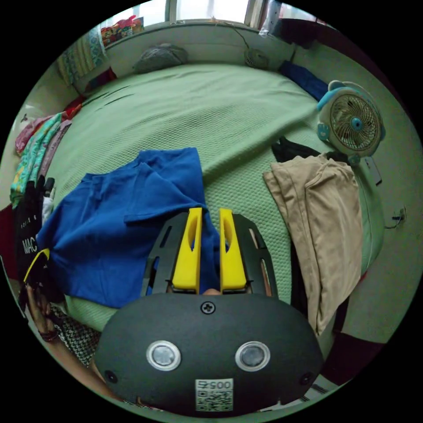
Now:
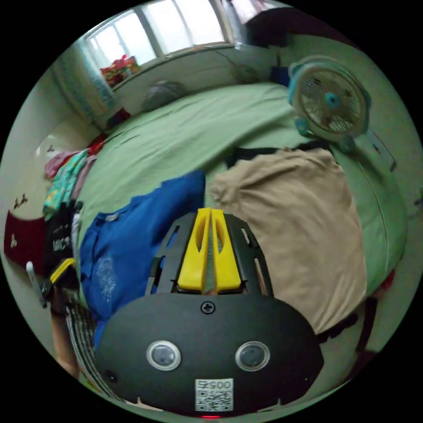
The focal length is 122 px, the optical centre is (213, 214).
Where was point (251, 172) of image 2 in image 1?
[311, 172]
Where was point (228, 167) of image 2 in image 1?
[279, 158]
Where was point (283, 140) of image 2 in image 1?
[311, 141]
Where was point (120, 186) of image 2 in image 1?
[112, 156]
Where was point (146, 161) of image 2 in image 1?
[154, 124]
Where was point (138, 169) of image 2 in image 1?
[141, 133]
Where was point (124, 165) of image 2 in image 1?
[115, 128]
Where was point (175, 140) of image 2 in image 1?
[194, 106]
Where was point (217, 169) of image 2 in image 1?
[265, 156]
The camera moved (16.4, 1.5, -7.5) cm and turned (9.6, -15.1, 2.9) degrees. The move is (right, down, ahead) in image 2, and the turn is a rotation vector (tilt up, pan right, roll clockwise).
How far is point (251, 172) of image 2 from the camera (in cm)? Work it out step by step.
In image 1: (311, 172)
Lens distortion: too large to triangulate
Depth by eye ~ 21.8 cm
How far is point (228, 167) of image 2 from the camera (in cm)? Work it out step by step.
In image 1: (279, 158)
Lens distortion: too large to triangulate
Depth by eye ~ 29.1 cm
